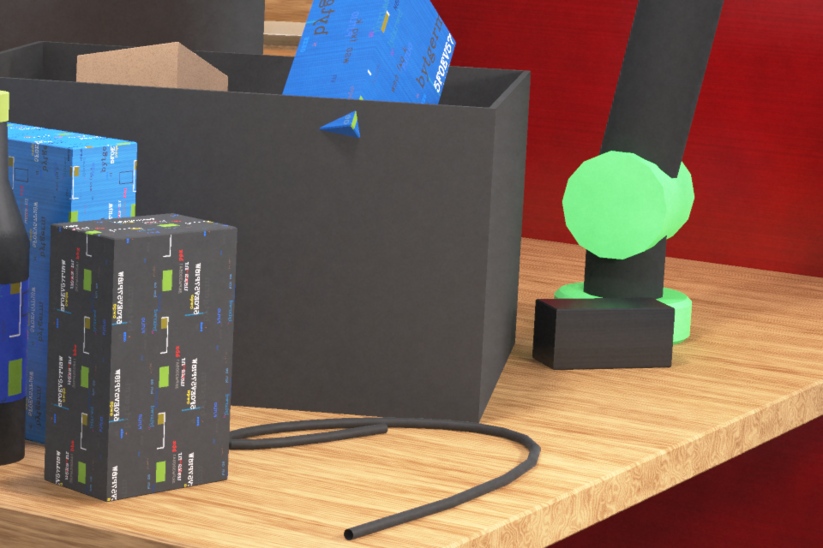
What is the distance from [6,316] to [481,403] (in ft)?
1.209

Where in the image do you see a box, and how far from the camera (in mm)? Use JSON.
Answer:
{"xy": [139, 354], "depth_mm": 1534}

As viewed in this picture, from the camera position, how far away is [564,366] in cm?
198.1

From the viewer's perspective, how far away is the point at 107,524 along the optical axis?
1.487 meters

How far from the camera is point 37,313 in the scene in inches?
65.26

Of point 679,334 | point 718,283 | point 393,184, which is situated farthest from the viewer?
point 718,283

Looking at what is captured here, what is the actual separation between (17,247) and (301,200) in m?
0.251

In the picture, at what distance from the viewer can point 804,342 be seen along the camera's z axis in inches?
84.36

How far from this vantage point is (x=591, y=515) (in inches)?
64.73

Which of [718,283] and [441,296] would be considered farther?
[718,283]

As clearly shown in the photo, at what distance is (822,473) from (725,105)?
1.210 feet

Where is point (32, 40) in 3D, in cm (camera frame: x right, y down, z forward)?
(-35.7, -22.0, 242.4)

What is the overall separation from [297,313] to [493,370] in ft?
0.565

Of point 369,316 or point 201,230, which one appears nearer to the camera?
point 201,230

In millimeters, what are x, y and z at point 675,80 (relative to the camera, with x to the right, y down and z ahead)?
(212, -155, 2061)

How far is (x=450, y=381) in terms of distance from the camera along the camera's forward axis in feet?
5.848

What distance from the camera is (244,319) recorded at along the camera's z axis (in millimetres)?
1794

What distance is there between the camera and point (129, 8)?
8.376ft
